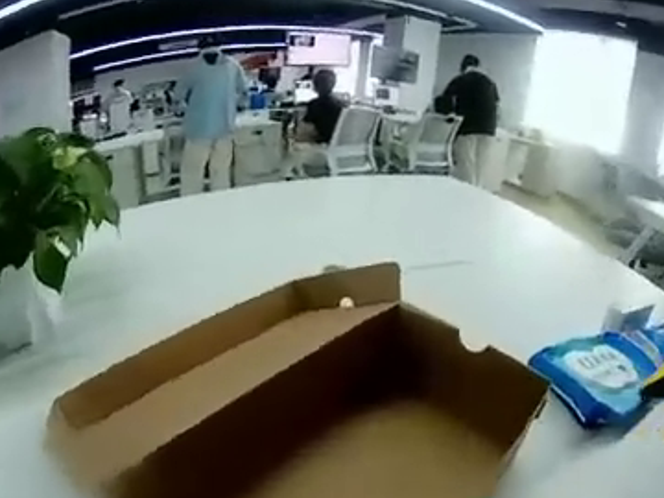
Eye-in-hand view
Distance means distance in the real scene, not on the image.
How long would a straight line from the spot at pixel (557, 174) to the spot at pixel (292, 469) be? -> 482 cm
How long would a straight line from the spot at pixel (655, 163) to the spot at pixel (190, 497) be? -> 475 cm
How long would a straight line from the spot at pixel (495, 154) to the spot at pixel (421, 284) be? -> 349 cm
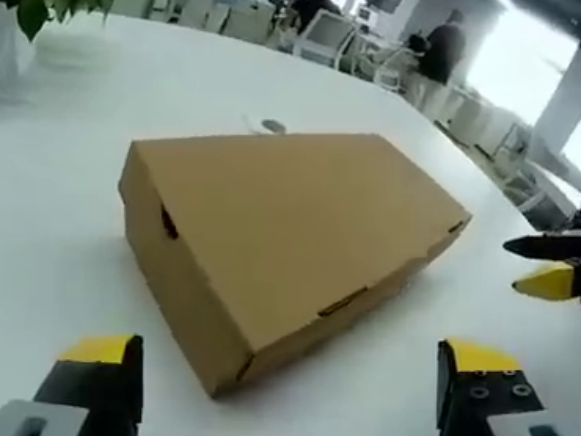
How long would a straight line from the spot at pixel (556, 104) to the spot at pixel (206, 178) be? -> 478 cm
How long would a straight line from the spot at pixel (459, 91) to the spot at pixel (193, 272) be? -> 442 cm
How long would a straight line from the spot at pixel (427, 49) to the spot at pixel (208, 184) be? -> 331 cm
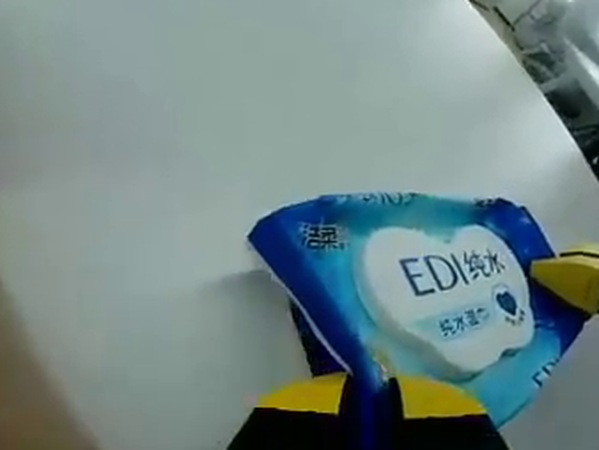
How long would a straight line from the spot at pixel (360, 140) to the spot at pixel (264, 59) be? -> 9 cm
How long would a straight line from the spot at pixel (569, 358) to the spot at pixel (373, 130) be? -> 25 cm
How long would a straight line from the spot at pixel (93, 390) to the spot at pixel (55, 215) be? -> 8 cm
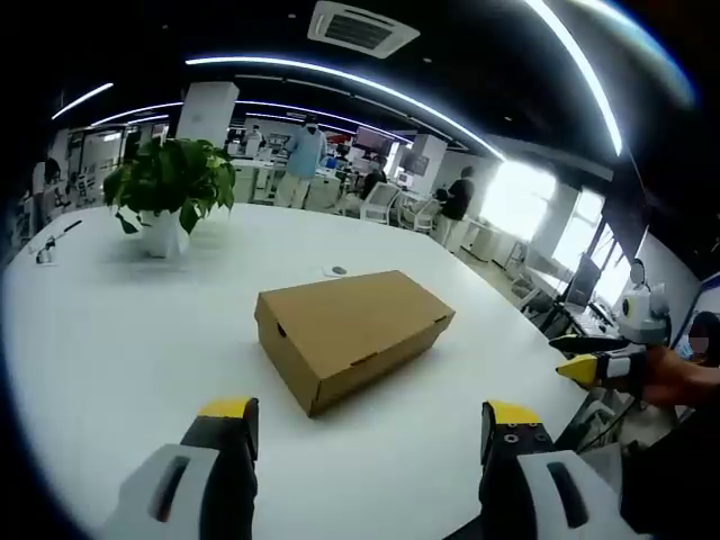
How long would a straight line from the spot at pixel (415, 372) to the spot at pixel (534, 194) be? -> 488 cm
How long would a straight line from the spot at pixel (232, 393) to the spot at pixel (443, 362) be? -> 37 cm
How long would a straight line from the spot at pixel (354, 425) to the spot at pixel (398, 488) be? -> 10 cm
